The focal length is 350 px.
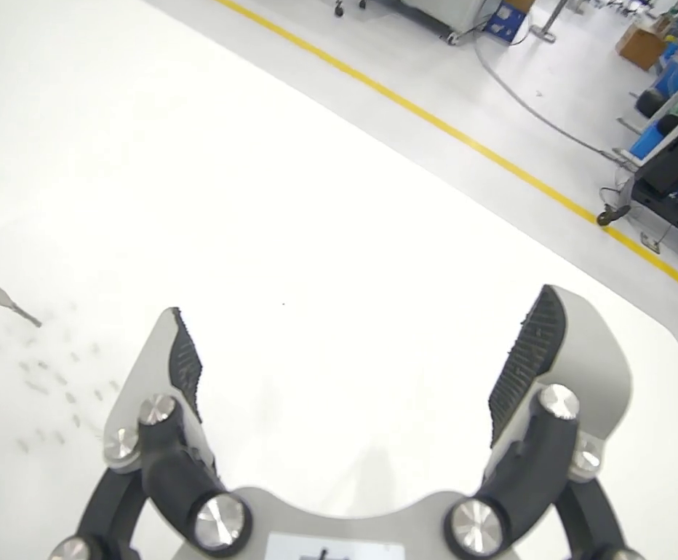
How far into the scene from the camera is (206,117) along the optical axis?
0.379m

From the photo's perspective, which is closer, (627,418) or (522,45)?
(627,418)

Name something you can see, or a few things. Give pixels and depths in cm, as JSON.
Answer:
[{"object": "silver key", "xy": [9, 302], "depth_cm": 22.3}]

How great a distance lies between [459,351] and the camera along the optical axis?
11.60 inches

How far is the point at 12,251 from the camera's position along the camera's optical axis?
24.5 centimetres

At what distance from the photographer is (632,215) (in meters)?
1.870

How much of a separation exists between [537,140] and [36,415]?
2535 mm

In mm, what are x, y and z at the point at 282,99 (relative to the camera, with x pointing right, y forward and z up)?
(-66, 433, 226)

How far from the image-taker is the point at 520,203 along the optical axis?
5.493 feet

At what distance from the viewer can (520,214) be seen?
63.94 inches

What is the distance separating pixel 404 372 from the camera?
272 millimetres

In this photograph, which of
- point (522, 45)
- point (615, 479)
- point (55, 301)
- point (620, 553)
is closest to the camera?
point (620, 553)

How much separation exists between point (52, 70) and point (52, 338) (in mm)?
330

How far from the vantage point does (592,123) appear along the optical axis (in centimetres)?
247.9

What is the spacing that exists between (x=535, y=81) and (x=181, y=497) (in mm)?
3389

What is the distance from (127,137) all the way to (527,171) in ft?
6.656

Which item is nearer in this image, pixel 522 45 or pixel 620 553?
pixel 620 553

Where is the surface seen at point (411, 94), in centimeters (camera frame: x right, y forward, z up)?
(43.3, 199.0, 106.8)
